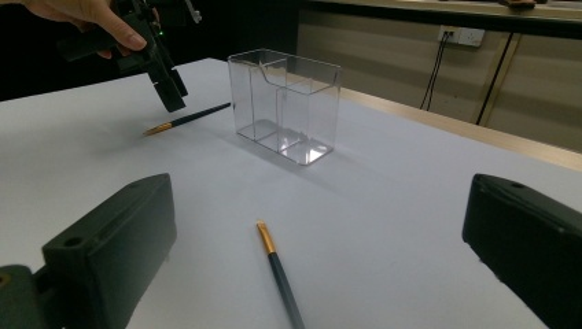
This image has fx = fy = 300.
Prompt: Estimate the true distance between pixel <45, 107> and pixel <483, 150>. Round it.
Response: ~65 cm

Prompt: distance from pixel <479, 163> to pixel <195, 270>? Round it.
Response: ~32 cm

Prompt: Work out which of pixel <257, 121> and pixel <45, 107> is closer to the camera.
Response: pixel <257, 121>

